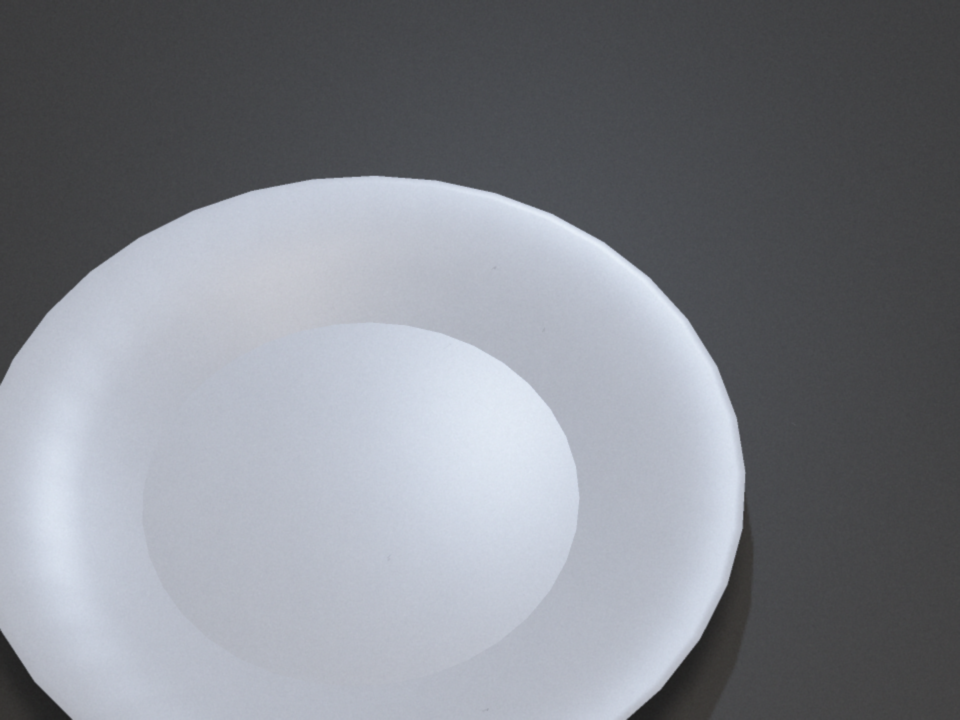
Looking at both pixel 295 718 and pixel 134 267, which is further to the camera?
pixel 134 267

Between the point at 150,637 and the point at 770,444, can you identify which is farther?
the point at 770,444

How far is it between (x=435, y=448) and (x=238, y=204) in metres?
0.110

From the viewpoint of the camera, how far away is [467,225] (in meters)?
0.859

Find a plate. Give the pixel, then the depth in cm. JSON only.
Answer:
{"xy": [364, 468], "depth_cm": 81.5}

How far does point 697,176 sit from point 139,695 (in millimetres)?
270

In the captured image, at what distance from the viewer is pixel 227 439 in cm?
82.2

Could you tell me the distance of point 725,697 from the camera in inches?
30.35

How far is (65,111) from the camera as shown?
911 mm

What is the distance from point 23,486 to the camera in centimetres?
79.9

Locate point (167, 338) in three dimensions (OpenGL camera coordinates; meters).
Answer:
(-0.100, 0.007, -0.839)

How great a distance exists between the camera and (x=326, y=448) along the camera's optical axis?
0.820 meters

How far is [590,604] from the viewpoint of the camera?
0.780 metres

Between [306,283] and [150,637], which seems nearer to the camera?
[150,637]

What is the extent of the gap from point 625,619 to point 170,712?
13.5 centimetres

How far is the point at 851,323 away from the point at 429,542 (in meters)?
0.161

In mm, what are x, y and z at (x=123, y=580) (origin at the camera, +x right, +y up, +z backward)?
(-107, -66, -787)

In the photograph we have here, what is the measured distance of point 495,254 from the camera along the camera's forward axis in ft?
2.802
